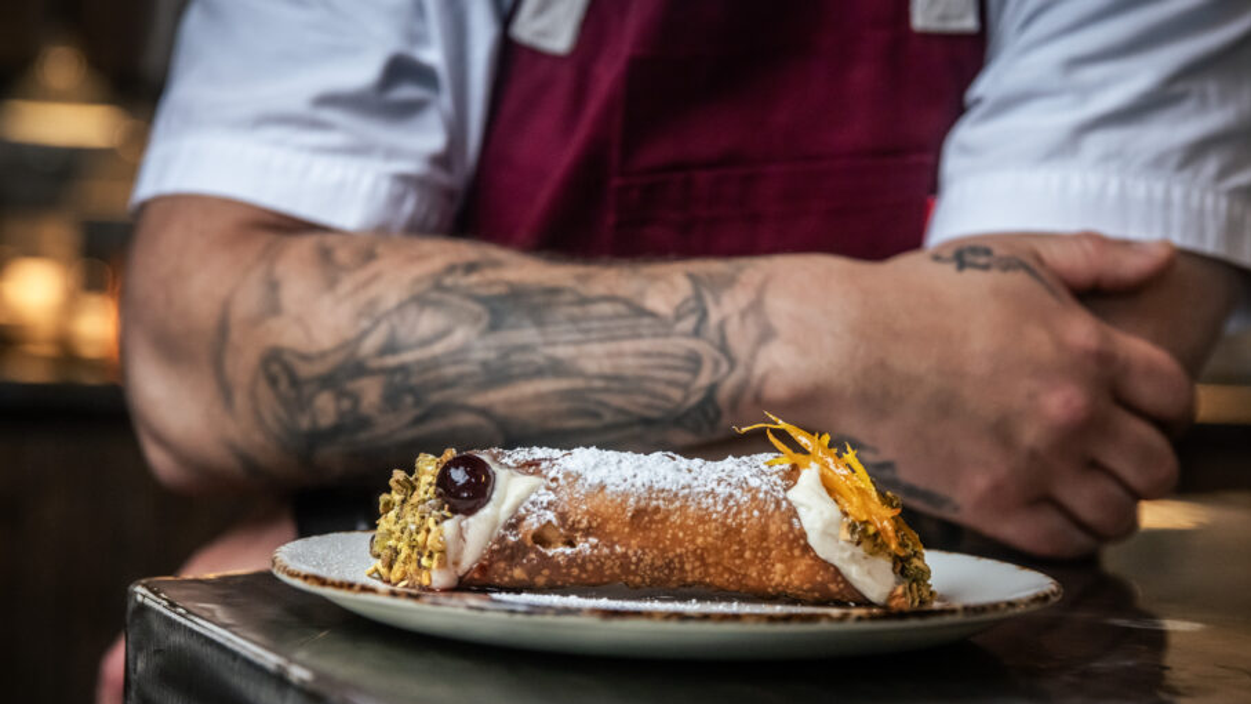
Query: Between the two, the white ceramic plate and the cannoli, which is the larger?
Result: the white ceramic plate
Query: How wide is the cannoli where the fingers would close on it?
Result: approx. 38 mm
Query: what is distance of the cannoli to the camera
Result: approx. 567 mm
